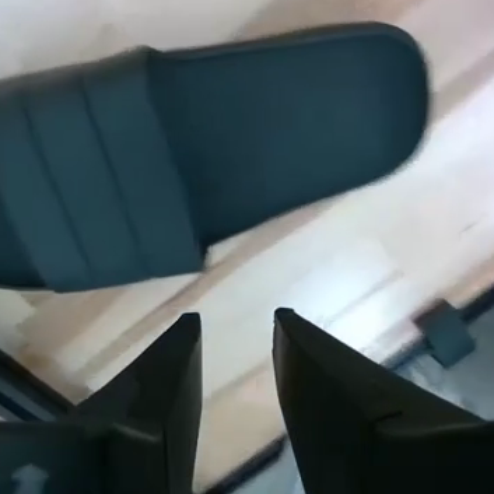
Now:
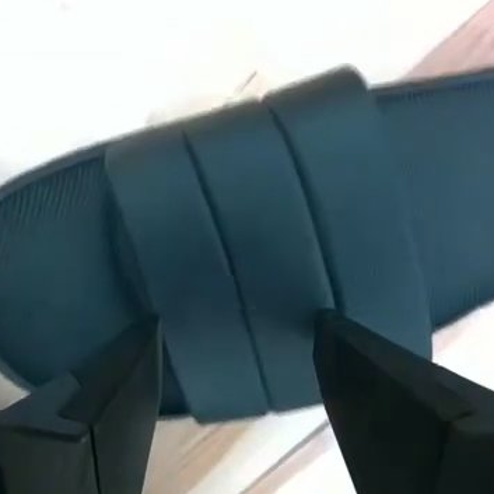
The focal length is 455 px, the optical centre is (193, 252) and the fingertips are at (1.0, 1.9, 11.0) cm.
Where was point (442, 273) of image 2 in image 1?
[236, 196]
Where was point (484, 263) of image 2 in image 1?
[277, 186]
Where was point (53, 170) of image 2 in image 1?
out of view
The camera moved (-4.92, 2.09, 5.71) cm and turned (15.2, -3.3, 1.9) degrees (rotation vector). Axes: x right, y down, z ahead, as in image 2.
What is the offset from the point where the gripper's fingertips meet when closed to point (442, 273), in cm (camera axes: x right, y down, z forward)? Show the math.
Match in image 1: (236, 196)
Lens distortion: small
Corrected for the turn = (236, 196) rotated by (-15.2, 3.3, -1.9) degrees = (263, 316)
Disparity in x = 263 - 442 = -179 px
Pixels from centre = 263 - 193 = 70 px
Depth = (focal length * move right - pixels from centre * move ahead) / disparity = (455 * (-4.92) - 70 * 5.71) / (-179) = (-2238.6 - 399.7) / (-179) = -2638.3 / (-179) = 14.7 cm
Right of the camera = (x - centre x) * depth / focal length = (442 - 193) * 14.7 / 455 = 8.0 cm
Down from the camera = (y - centre y) * depth / focal length = (273 - 252) * 14.7 / 455 = 0.7 cm
Offset = (right, down, depth) - fingertips = (8.0, 0.7, 14.7) - (1.0, 1.9, 11.0) = (7.0, -1.2, 3.7) cm
If I closed now, would that point be between the fingertips? no
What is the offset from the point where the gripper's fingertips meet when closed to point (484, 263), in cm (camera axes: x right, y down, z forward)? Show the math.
Match in image 1: (277, 186)
Lens distortion: small
Corrected for the turn = (277, 186) rotated by (-15.2, 3.3, -1.9) degrees = (304, 304)
Disparity in x = 304 - 484 = -180 px
Pixels from centre = 304 - 193 = 111 px
Depth = (focal length * move right - pixels from centre * move ahead) / disparity = (455 * (-4.92) - 111 * 5.71) / (-180) = (-2238.6 - 633.81) / (-180) = -2872.41 / (-180) = 16.0 cm
Right of the camera = (x - centre x) * depth / focal length = (484 - 193) * 16.0 / 455 = 10.2 cm
Down from the camera = (y - centre y) * depth / focal length = (263 - 252) * 16.0 / 455 = 0.4 cm
Offset = (right, down, depth) - fingertips = (10.2, 0.4, 16.0) - (1.0, 1.9, 11.0) = (9.2, -1.5, 5.0) cm
If I closed now, would that point be between the fingertips? no
